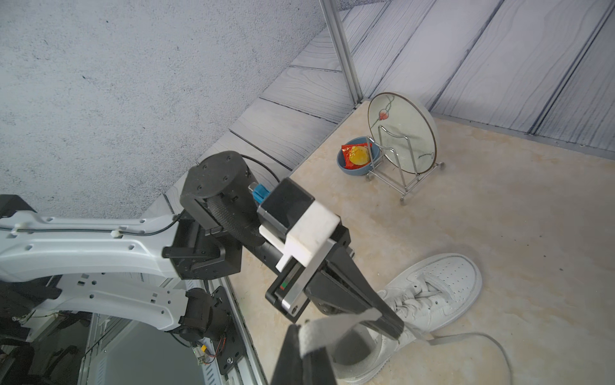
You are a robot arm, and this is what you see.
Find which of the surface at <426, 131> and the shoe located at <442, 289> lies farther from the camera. the surface at <426, 131>
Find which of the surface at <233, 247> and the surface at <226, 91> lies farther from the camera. the surface at <226, 91>
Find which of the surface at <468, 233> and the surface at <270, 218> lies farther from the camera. the surface at <468, 233>
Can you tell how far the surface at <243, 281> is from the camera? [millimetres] ~591 mm
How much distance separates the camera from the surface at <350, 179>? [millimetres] ~595 mm
